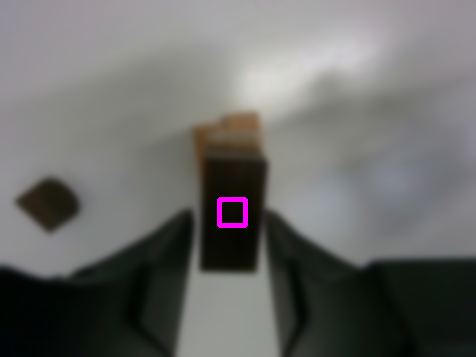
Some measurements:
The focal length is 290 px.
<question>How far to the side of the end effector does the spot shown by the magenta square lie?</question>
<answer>0.003m to the right</answer>
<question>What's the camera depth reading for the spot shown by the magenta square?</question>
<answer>~0.139m</answer>
